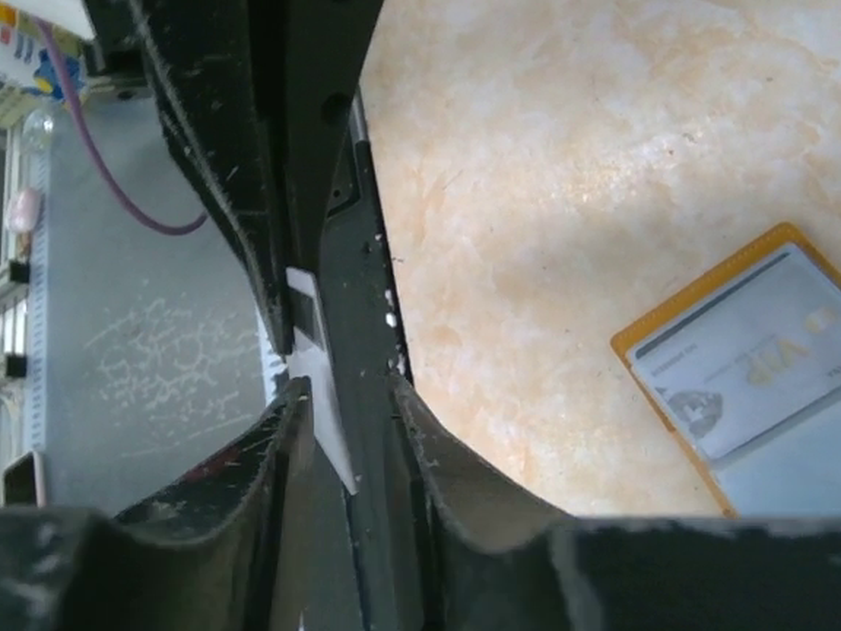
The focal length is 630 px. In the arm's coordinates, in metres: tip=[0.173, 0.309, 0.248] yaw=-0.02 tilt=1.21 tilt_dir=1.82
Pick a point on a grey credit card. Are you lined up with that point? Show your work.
Grey credit card: at (776, 341)
Going straight down, the gripper lands at: (617, 432)
Offset right in the image ≈ 0.078 m
Offset up in the image ≈ 0.038 m
Image right, in the arm's axes = (cos(yaw), sin(yaw)) = (cos(-0.02), sin(-0.02)) = (1.000, -0.020)
Image up, in the arm's axes = (-sin(yaw), cos(yaw)) = (0.020, 1.000)
Move = offset right × image right + offset up × image up = 0.078 × (1.000, -0.020) + 0.038 × (0.020, 1.000) = (0.079, 0.036) m
New position = tip + move = (0.173, 0.309) + (0.079, 0.036) = (0.252, 0.345) m
Distance to move = √(0.079² + 0.036²) = 0.087 m
Lined up (within 0.02 m)? 0.087 ≥ 0.02, so no
